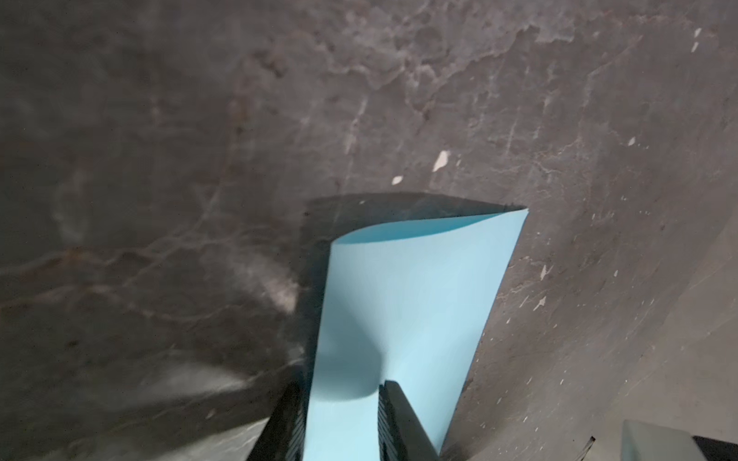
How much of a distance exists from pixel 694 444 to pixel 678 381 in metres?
0.583

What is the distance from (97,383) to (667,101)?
10.19 inches

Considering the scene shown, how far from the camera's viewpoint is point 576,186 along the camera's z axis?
5.96 inches

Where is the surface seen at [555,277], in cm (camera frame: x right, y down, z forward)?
(10.2, 2.4, 18.2)

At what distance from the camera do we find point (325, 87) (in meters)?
0.064

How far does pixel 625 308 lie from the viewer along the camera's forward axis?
32.4cm

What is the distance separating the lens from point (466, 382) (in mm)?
169

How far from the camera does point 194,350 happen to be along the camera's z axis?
6.9 centimetres

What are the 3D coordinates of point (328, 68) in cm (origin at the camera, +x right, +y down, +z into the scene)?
(-0.9, -3.1, 6.3)

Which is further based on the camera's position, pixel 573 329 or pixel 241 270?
pixel 573 329

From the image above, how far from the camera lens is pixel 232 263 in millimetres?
67

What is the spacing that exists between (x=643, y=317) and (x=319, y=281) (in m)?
0.477

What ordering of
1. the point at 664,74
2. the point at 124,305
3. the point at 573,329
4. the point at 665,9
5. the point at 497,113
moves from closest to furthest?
the point at 124,305 < the point at 497,113 < the point at 665,9 < the point at 664,74 < the point at 573,329

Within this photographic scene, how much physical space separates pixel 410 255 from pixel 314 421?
62mm

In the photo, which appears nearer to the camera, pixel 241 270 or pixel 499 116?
pixel 241 270

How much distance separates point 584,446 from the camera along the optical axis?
1.894 ft

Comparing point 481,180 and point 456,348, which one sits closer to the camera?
point 481,180

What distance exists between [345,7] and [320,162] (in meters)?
0.029

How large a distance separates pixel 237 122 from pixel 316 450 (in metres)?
0.109

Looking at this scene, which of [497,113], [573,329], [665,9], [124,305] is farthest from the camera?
[573,329]

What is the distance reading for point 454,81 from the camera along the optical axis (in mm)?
84

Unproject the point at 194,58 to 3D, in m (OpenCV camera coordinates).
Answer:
(-0.029, -0.027, 0.049)

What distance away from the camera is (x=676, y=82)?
0.563 ft
